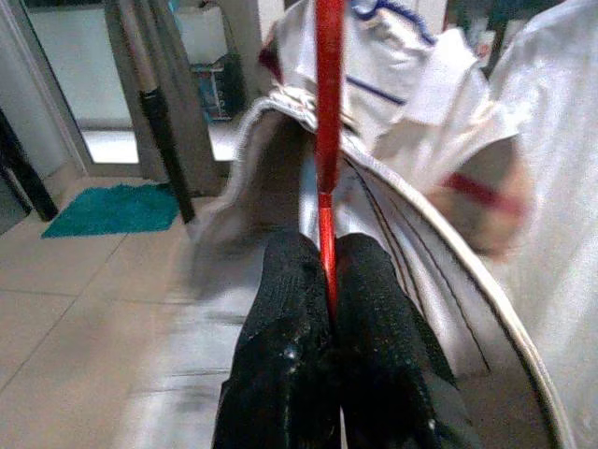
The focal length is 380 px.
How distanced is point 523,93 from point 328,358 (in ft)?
1.640

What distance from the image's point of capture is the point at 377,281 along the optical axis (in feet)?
0.232

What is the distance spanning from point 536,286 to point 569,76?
9.43 inches

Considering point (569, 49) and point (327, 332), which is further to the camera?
point (569, 49)

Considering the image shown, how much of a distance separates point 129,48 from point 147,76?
0.037m

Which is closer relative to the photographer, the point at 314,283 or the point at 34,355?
the point at 314,283

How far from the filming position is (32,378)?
92.6cm

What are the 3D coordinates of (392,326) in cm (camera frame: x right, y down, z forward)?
(1.5, 1.7, 6.1)

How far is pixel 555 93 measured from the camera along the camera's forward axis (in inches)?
16.92

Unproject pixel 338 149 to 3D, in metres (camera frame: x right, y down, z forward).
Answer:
(0.008, -0.014, 0.078)

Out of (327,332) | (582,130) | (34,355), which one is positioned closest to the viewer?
(327,332)

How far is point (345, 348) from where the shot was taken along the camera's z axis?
0.063 m

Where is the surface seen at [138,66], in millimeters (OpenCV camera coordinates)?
(-196, -187, 463)

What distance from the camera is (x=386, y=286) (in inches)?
2.74

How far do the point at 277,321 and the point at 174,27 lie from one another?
1313 millimetres

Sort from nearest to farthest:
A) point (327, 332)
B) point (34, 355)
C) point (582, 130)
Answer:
point (327, 332) < point (582, 130) < point (34, 355)

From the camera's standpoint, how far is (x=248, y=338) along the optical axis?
6.2 cm

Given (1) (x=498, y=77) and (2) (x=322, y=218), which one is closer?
(2) (x=322, y=218)

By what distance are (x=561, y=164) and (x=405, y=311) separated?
0.468 meters

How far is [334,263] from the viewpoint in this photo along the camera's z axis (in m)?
0.079

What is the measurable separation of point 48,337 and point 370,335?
1.215 meters

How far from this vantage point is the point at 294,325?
61 mm

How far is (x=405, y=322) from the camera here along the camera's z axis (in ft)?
0.204
